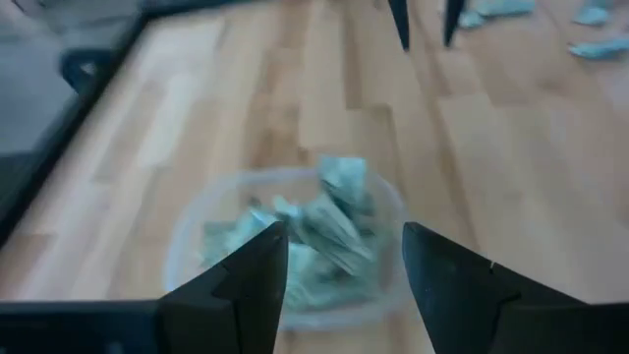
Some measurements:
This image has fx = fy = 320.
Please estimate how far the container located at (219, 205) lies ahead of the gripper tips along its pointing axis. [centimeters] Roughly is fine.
15 centimeters.
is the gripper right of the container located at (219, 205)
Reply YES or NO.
YES.
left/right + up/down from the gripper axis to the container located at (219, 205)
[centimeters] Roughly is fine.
9 centimeters to the left, 6 centimeters down.
